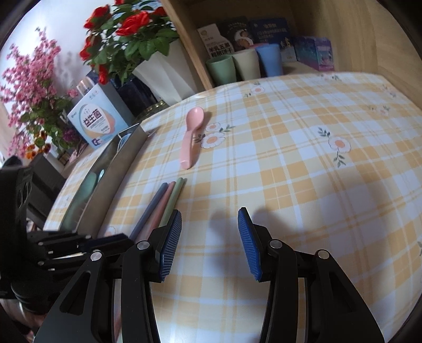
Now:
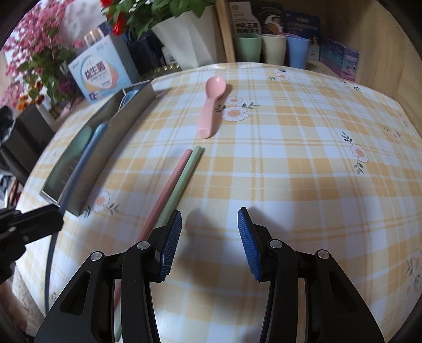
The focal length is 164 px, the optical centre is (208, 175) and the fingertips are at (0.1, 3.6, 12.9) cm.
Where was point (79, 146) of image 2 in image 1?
[87, 190]
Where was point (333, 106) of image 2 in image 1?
[309, 104]
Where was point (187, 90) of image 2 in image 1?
[173, 125]
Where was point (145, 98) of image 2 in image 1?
[137, 139]
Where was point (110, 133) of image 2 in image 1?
[110, 176]
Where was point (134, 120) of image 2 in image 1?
[131, 162]
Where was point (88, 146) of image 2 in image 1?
[94, 189]
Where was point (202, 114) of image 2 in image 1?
[182, 147]
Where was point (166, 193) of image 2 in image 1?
[156, 221]
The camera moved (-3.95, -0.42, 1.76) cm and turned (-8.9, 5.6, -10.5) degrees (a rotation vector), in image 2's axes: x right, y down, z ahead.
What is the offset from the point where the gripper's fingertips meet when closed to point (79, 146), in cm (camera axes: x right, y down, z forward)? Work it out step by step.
Same point in image 1: (87, 190)
Lens distortion: large, but it has little effect on this depth
Corrected for the turn = (87, 190) rotated by (8.9, -5.6, 10.5) degrees = (61, 139)
Shift in x = 61 − 79 = -18 px
Pixels from centre = 61 − 208 = -147 px
Depth = (focal length × move right − pixels from centre × move ahead) ÷ shift = (164 × (-3.95) − (-147) × 1.76) ÷ (-18) = (-647.8 − (-258.72)) ÷ (-18) = -389.08 ÷ (-18) = 21.6 cm
Right of the camera ≈ -22.5 cm
Down from the camera ≈ -5.1 cm
From the fingertips = (right, down, depth) − fingertips = (-22.5, -5.1, 21.6) − (0.1, 3.6, 12.9) = (-22.6, -8.7, 8.7) cm
Between the fingers? no
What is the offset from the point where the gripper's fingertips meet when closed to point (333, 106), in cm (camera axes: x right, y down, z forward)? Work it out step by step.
Same point in image 1: (309, 104)
Lens distortion: too large to triangulate
Depth ≈ 19.2 cm
Right of the camera ≈ 20.6 cm
Down from the camera ≈ -11.4 cm
From the fingertips = (right, down, depth) − fingertips = (20.6, -11.4, 19.2) − (0.1, 3.6, 12.9) = (20.5, -15.0, 6.3) cm
Between the fingers? no
